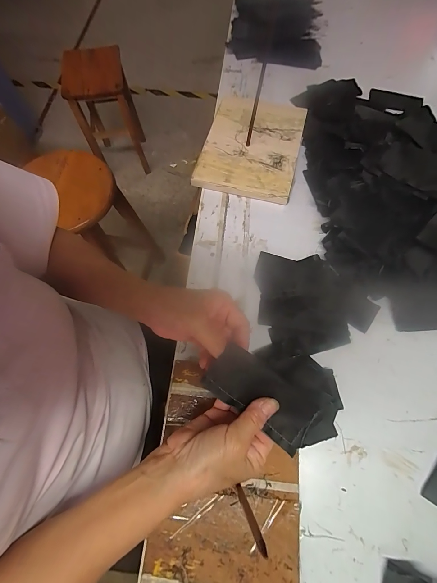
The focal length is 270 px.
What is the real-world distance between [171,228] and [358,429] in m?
1.240

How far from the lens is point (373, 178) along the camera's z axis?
431 millimetres

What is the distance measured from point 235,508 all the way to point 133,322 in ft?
1.010

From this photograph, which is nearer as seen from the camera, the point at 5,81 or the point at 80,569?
the point at 80,569

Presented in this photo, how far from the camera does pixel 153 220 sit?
144.2cm

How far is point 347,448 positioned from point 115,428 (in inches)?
11.93

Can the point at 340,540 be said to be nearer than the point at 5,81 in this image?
Yes

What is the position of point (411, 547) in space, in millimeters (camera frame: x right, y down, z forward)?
(231, 306, 324)

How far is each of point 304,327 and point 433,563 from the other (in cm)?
30.7

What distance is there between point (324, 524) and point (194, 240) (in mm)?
442

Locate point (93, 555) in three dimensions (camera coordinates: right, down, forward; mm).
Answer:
(-99, 210, 214)

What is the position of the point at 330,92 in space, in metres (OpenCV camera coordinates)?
(0.268, -0.475, 0.643)

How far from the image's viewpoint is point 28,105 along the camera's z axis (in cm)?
173.9

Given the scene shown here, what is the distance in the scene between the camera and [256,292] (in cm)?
44.1

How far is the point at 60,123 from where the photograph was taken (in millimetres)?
1760

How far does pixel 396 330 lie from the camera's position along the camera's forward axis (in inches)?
16.51

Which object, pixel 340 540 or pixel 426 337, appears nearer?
pixel 340 540

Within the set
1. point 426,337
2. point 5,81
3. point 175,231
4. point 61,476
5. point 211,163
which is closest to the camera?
point 61,476

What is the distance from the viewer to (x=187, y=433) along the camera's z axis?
0.251 metres

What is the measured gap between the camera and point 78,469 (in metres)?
0.280

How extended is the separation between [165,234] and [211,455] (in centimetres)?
129.4

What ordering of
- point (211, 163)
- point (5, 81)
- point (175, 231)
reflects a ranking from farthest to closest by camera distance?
point (5, 81)
point (175, 231)
point (211, 163)

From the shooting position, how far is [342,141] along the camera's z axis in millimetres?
454
